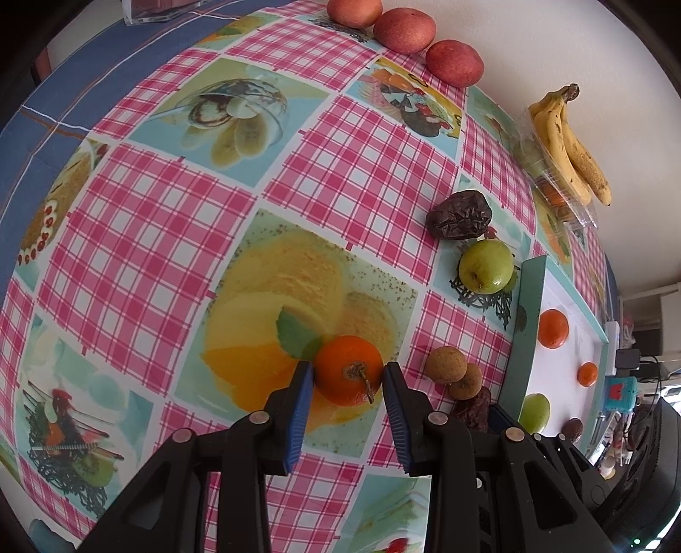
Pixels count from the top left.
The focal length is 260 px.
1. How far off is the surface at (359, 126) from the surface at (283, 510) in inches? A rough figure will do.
11 inches.
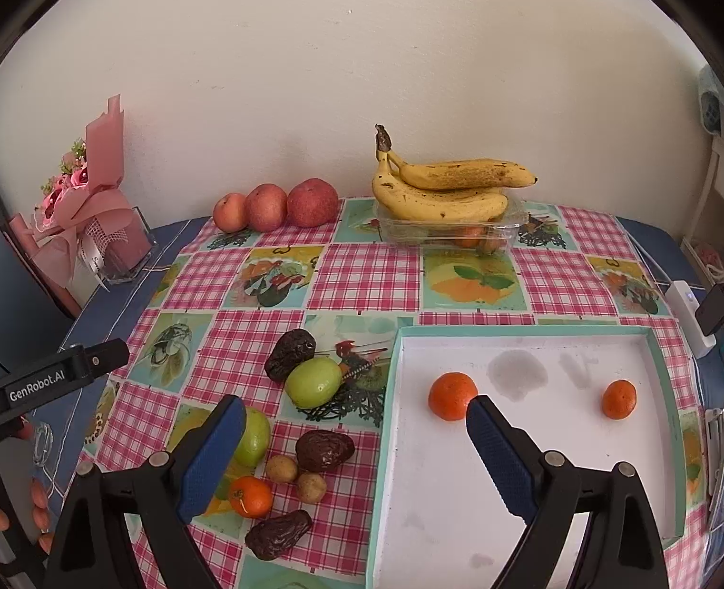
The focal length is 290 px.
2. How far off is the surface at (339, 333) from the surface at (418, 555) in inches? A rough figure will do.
9 inches.
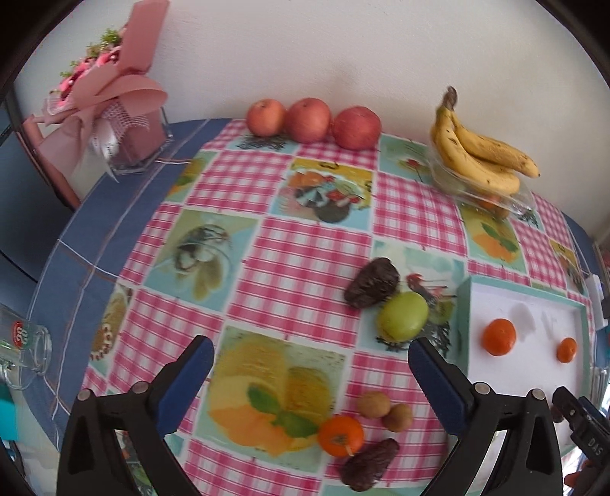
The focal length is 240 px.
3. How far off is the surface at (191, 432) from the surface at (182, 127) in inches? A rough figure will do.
22 inches.
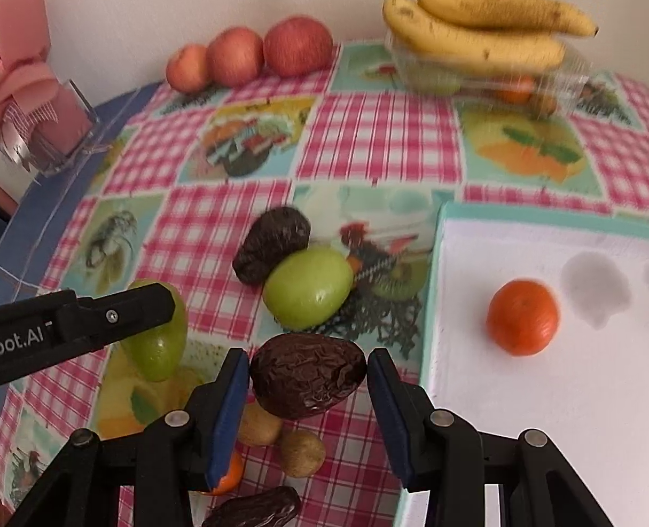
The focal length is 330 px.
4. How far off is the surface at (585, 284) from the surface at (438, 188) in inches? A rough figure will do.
5 inches.
